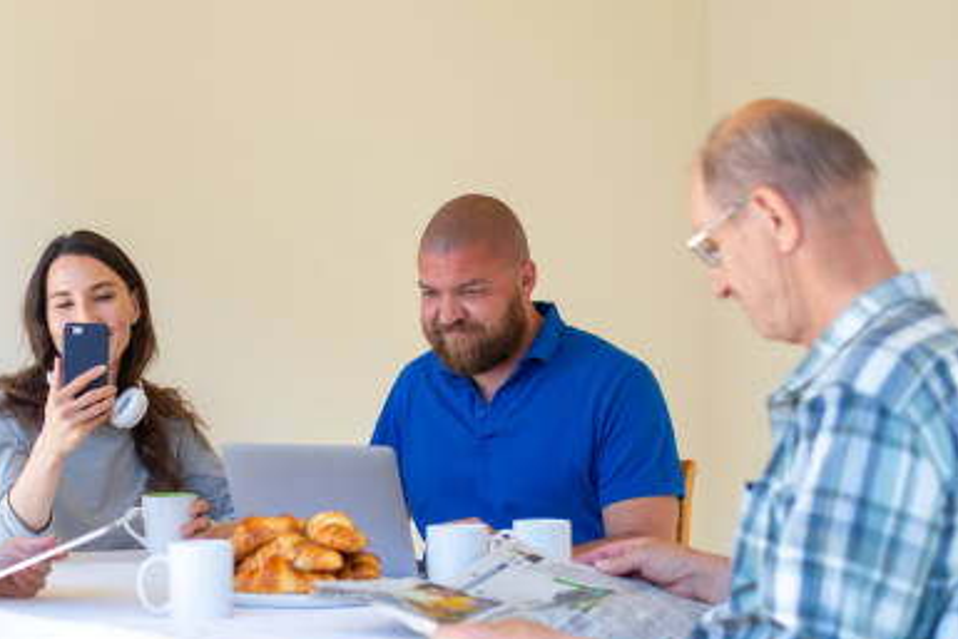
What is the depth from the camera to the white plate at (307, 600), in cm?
147.0
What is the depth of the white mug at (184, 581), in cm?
139.8
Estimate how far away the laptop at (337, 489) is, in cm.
174.1
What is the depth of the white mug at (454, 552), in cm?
163.7
